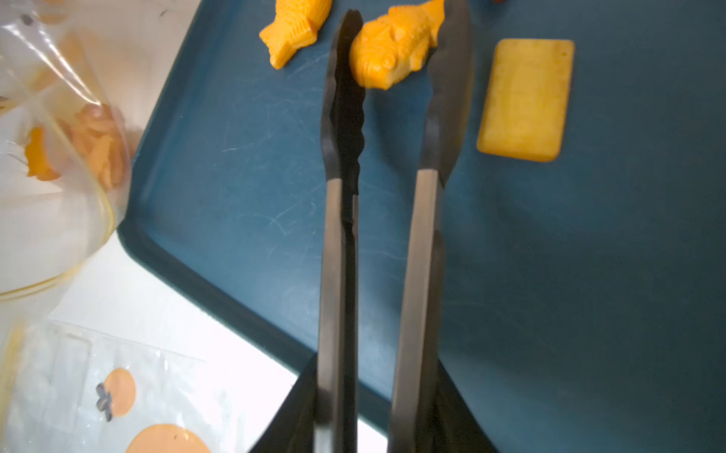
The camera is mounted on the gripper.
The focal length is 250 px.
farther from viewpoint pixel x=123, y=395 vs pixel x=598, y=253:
Pixel x=123, y=395.
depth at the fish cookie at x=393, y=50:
4.5 inches.
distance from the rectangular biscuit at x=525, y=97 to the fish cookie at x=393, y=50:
2.7 inches.
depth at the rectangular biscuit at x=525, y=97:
4.8 inches.
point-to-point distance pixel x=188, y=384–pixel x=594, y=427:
8.7 inches.
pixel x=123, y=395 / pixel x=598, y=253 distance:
11.5 inches.
